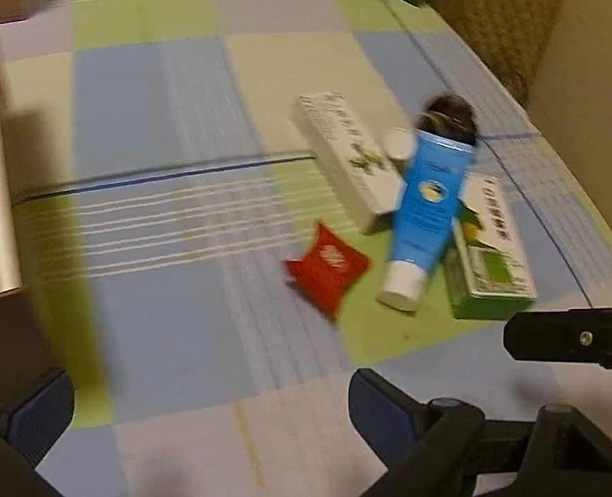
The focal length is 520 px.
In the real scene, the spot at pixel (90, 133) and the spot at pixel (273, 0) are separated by 11.1 inches, point to point.
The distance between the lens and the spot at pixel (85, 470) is 9.2 inches.
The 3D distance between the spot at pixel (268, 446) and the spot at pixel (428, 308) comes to 5.6 inches.
